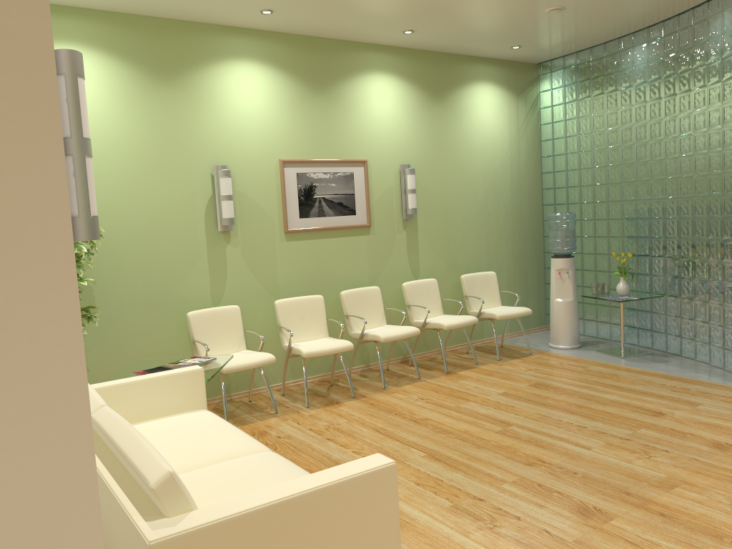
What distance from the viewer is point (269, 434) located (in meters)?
4.79

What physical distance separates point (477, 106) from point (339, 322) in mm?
3224

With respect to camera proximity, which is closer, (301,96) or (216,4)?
(216,4)

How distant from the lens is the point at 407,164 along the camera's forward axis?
677 centimetres

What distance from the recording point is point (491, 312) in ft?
22.1

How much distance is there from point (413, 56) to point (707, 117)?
294 cm

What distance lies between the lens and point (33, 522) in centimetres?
122

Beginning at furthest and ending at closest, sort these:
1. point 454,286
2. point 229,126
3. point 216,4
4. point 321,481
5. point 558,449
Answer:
point 454,286, point 229,126, point 216,4, point 558,449, point 321,481

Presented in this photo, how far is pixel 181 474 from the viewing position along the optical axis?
9.46 ft

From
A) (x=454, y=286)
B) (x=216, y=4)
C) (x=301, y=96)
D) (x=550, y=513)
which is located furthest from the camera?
(x=454, y=286)

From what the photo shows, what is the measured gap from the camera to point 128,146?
5.20 metres

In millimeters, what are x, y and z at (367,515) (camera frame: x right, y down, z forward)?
(6, 832, 2187)

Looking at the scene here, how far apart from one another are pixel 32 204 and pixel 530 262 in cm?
728

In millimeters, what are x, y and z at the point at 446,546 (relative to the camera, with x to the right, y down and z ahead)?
(388, 1314, 3062)

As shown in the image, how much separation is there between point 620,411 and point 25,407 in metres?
4.56

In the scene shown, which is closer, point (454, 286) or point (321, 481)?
point (321, 481)

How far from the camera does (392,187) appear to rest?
671 centimetres

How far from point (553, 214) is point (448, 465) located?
3.81 m

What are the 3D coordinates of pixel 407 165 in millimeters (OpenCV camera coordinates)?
(447, -1164, 6769)

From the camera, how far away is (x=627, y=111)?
6.82 meters

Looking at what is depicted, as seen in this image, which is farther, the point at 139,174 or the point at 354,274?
the point at 354,274

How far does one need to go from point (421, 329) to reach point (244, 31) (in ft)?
10.9

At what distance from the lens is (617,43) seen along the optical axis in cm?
686
